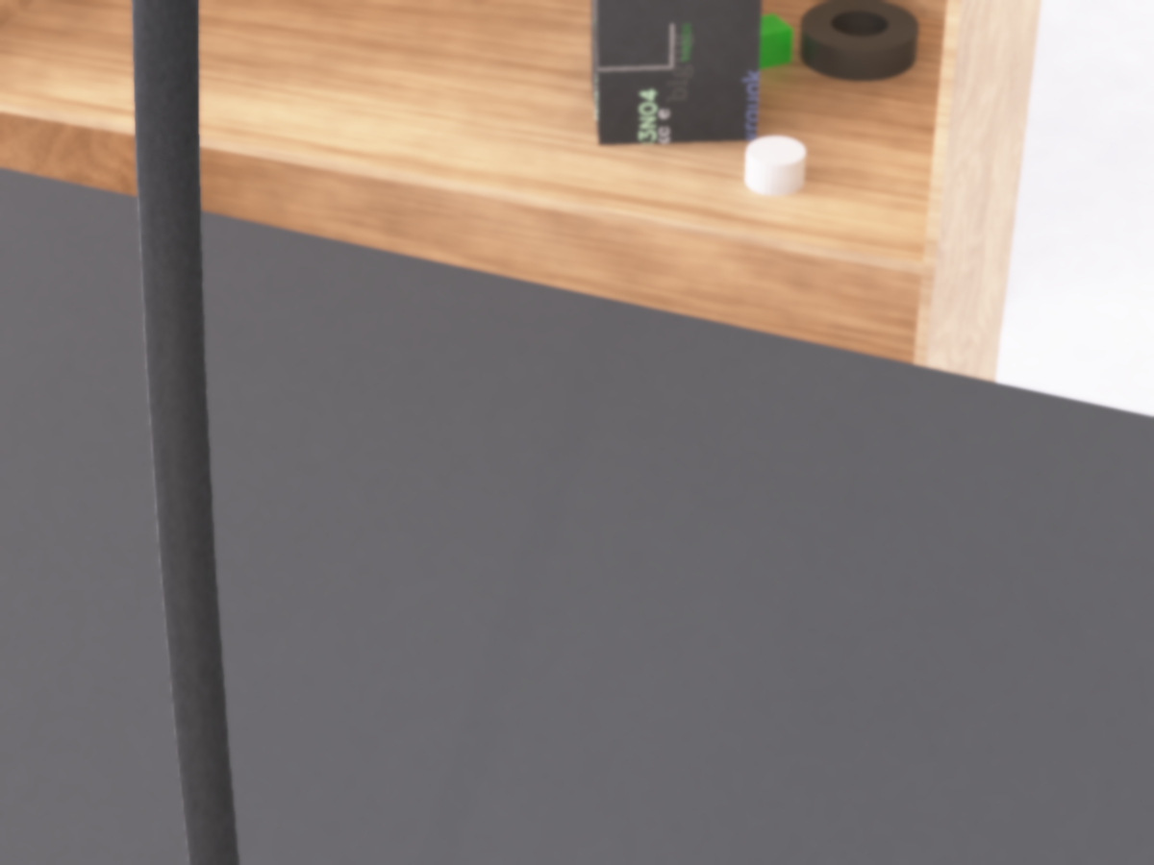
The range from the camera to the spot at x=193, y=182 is 0.311m.
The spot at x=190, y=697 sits 0.361m from the camera.
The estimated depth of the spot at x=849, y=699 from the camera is 0.641m.
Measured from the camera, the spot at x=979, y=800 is 0.609m away.
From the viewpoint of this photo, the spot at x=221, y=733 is 0.369m away.
